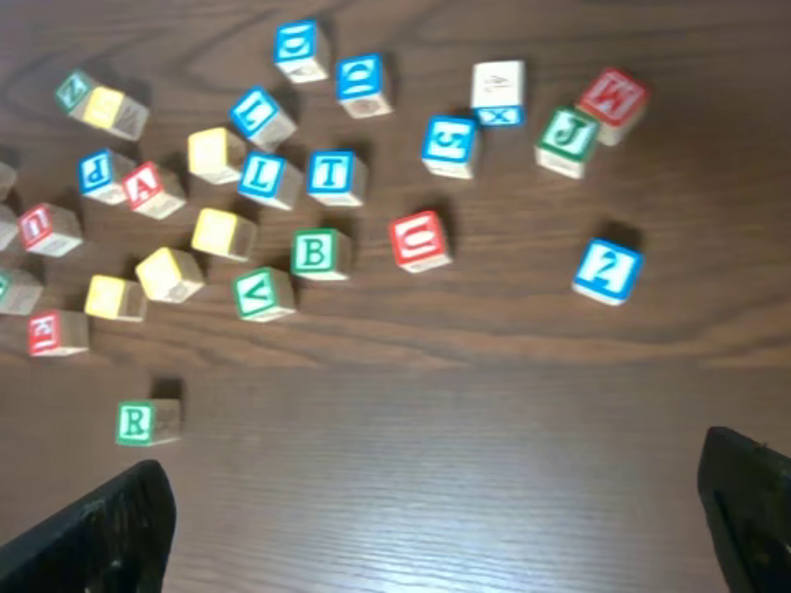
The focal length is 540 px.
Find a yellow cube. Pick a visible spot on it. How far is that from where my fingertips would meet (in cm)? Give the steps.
Where the fingertips would meet: pixel (415, 490), depth ≈ 9.5 cm
Yellow cube: pixel (170, 277), depth ≈ 38.7 cm
Forward = object depth − fingertip depth = 38.7 − 9.5 = 29.2 cm
Right of the fingertips ≈ -17.8 cm
Down from the fingertips ≈ -4.7 cm
Distance = √(forward² + right² + down²) = √(29.2² + (-17.8)² + (-4.7)²) = 34.5 cm
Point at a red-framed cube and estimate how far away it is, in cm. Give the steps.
Position in the image: (416, 231)
Edge pixels: (412, 214), (425, 269)
Size in the image = √((425 − 412)² + (269 − 214)²) = 57 px
Physical size ≈ 3.6 cm
Distance = focal length × physical size ÷ size in the image = 540 × 3.6 ÷ 57 = 34.1 cm
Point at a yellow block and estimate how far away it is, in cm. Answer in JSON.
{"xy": [104, 101], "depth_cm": 42.3}
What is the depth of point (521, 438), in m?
0.340
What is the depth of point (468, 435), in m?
0.349
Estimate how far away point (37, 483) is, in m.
0.432
